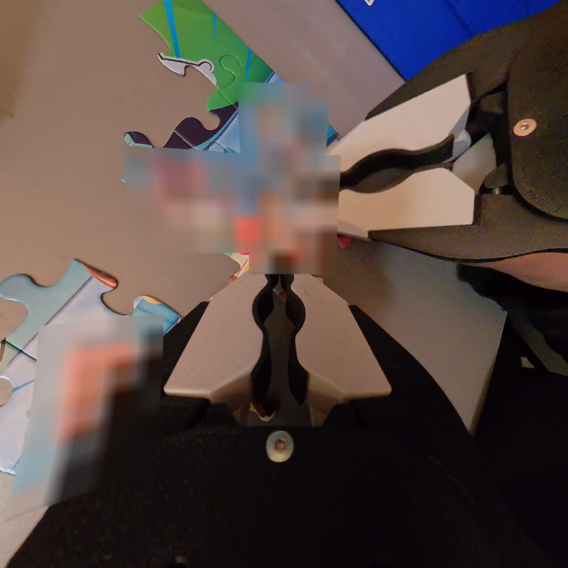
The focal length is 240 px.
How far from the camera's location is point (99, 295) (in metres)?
0.120

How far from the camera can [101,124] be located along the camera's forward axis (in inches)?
5.13

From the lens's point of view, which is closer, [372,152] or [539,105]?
[539,105]

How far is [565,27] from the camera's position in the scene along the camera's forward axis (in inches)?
3.15

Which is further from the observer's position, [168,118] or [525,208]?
[168,118]

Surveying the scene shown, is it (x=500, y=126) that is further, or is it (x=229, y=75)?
(x=229, y=75)

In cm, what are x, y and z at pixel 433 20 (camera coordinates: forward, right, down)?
(17.7, 11.1, -19.6)

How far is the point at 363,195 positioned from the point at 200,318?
9.3cm

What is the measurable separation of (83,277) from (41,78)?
0.349ft

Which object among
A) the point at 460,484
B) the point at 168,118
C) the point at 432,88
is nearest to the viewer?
the point at 460,484

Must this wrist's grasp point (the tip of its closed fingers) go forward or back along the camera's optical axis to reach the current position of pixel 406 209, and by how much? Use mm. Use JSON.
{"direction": "back", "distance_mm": 46}

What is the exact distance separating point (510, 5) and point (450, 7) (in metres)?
0.036

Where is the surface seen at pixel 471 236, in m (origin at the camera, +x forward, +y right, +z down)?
(0.094, 0.074, -0.019)

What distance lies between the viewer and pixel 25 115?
11.9 centimetres

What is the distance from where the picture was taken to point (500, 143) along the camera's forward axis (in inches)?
3.82

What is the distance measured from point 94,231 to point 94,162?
38 millimetres

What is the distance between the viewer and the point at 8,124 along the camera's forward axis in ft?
0.382

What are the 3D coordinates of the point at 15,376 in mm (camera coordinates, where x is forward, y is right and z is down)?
(106, -119, 41)

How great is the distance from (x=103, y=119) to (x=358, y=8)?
0.220 metres

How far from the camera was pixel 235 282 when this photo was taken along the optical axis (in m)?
0.111

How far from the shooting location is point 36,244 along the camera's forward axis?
114 mm

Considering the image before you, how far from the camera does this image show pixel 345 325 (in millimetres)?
87

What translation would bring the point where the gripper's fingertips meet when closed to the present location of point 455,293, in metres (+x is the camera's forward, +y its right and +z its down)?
(0.055, 0.149, 0.023)

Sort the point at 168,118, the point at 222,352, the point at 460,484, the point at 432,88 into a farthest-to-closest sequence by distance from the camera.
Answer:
the point at 168,118 → the point at 432,88 → the point at 222,352 → the point at 460,484

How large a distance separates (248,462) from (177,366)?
36mm

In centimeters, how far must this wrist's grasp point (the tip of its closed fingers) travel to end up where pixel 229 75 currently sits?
13.1

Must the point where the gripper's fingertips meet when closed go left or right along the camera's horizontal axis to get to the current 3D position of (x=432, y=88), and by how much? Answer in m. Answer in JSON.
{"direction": "right", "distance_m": 0.064}
